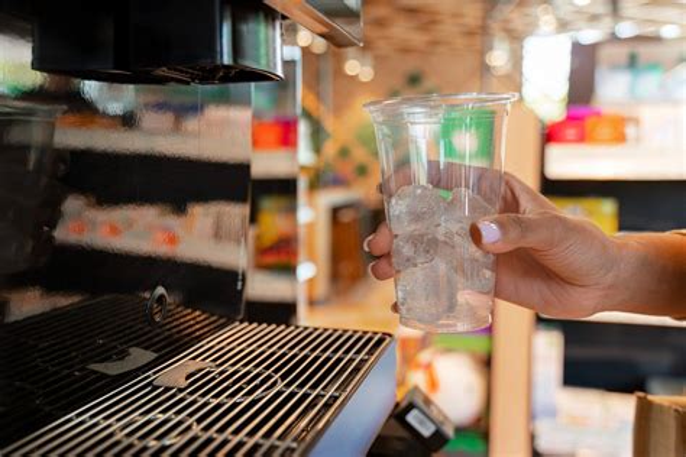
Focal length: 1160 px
How wide is the ice cube at pixel (427, 291) from the gripper's point of view?
[a] 0.007 meters [b] 0.021 meters [c] 0.035 meters [d] 0.012 meters
c
Next: overall length of the plastic cup rim at pixel (439, 101).
[a] 0.028 meters [b] 0.092 meters [c] 0.051 meters
b
What's the as-the-crow-flies distance from the ice cube at pixel (427, 291) to the plastic cup rim at pixel (439, 101)?
[a] 0.039 meters [b] 0.023 meters [c] 0.067 meters [d] 0.114 meters
d
The clear plastic cup at pixel (440, 201): how long?
[a] 0.263 meters [b] 0.910 meters [c] 0.141 meters [d] 0.489 meters
c
